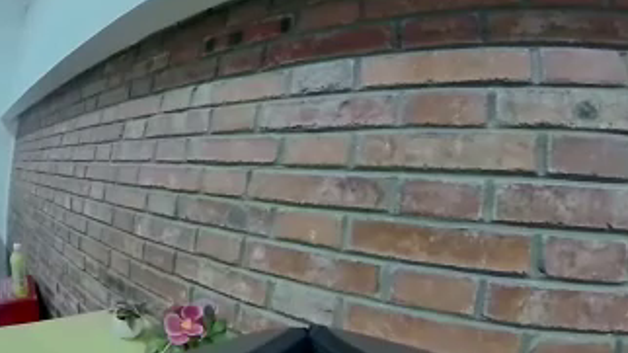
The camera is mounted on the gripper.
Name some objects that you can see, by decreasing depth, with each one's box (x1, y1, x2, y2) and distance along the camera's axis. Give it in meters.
- small potted plant: [111, 302, 146, 339], 0.482 m
- pink flower: [164, 306, 205, 345], 0.385 m

